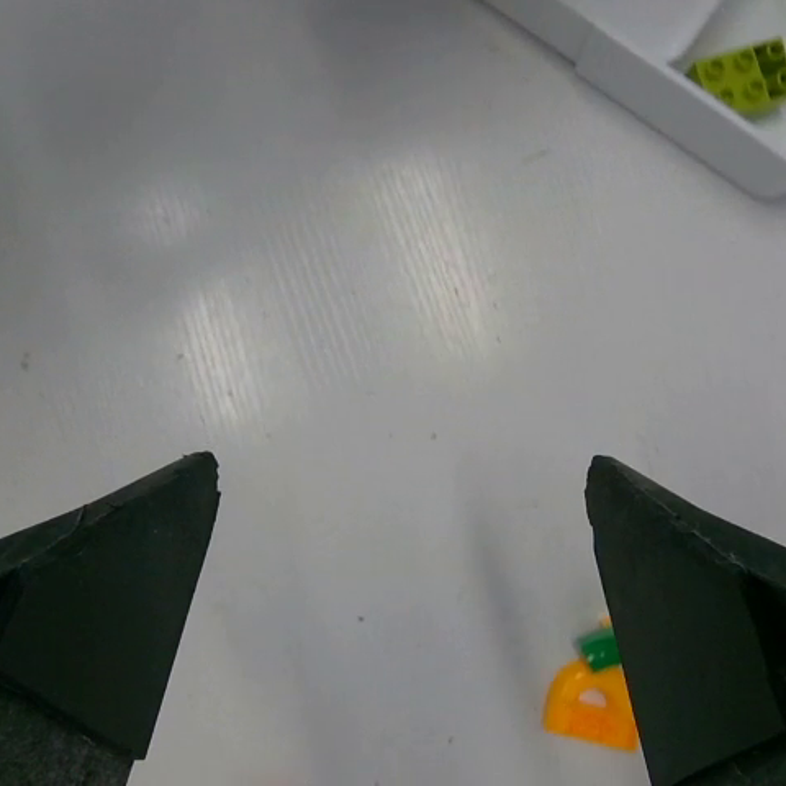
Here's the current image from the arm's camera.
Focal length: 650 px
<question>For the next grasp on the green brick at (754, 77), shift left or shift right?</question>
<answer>right</answer>
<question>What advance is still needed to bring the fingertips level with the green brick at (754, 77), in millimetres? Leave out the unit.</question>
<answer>249</answer>
